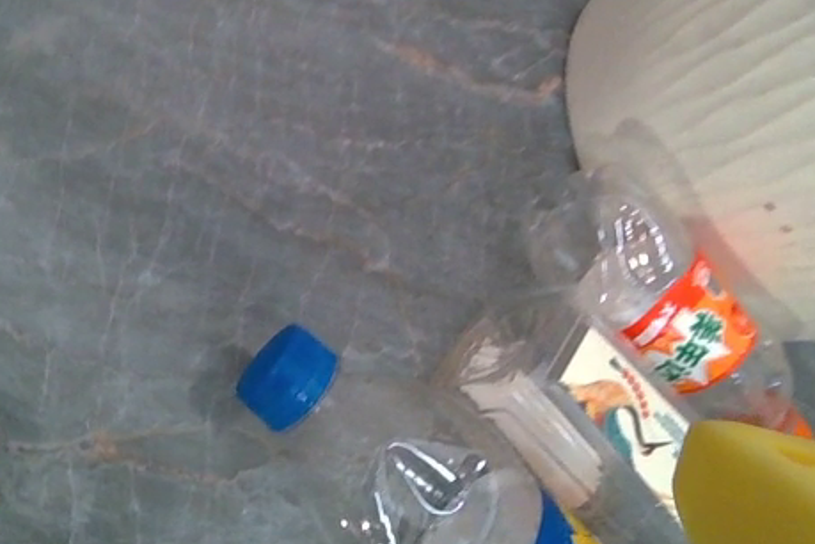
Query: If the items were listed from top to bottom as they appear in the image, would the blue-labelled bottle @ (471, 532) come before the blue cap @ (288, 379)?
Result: No.
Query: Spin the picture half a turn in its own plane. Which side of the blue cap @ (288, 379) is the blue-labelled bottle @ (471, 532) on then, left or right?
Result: Left.
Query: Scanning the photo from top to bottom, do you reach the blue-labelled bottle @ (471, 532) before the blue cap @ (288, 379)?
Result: No.
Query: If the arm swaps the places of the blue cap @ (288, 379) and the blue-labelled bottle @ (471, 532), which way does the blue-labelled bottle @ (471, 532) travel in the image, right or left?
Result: Left.
